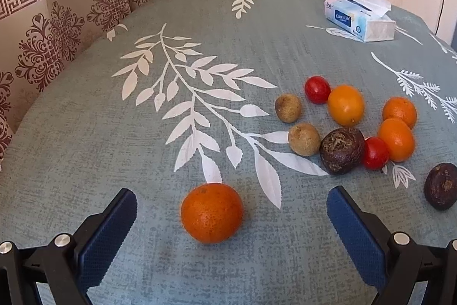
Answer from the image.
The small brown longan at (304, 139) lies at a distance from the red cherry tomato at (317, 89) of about 0.074 m.
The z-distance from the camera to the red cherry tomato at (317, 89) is 0.229 m.
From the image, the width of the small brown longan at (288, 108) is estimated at 0.025 m.
